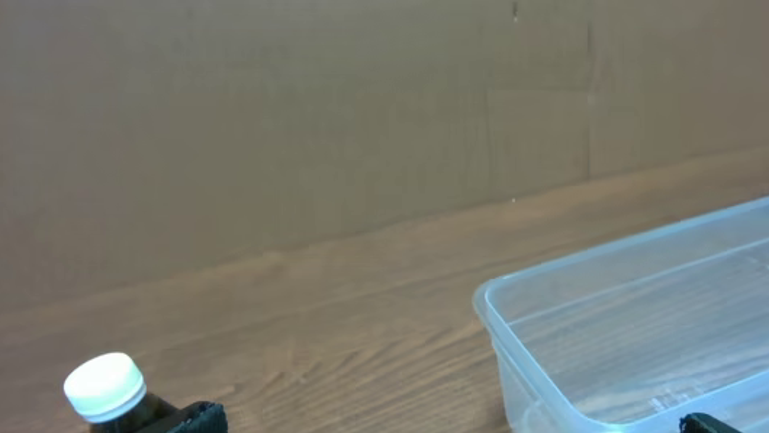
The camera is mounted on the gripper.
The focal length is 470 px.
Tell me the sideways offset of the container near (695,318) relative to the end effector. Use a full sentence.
The side offset from the fingertips to the container near (695,318) works out to 18.6 cm to the right.
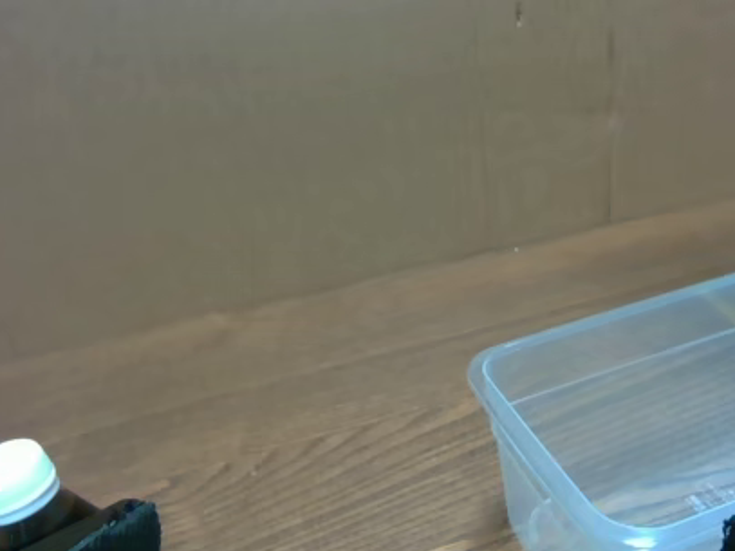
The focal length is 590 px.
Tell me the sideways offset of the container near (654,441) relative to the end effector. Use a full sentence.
The side offset from the fingertips to the container near (654,441) works out to 12.9 cm to the right.
